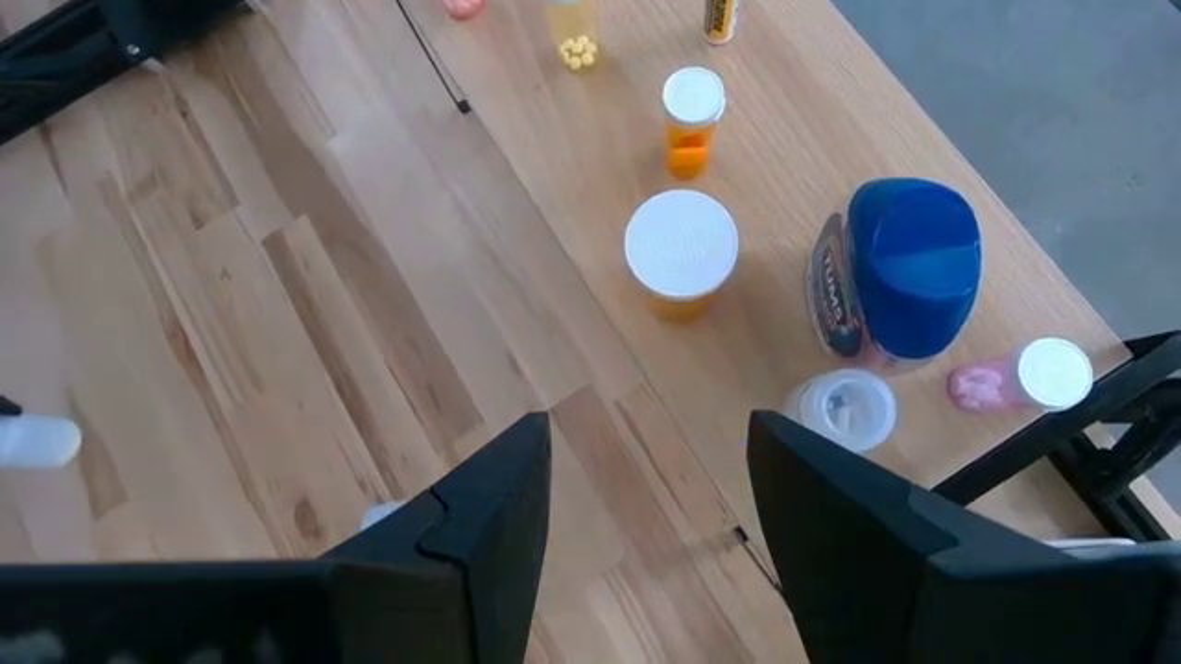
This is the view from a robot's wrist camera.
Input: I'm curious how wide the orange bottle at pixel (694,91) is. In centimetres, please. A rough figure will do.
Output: 2
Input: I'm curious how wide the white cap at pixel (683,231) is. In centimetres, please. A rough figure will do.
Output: 4
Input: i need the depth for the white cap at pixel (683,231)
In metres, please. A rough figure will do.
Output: 0.24
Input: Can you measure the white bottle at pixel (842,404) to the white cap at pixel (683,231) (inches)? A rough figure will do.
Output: 4
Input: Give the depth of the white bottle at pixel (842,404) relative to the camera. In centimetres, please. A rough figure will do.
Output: 24
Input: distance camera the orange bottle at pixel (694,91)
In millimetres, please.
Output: 251
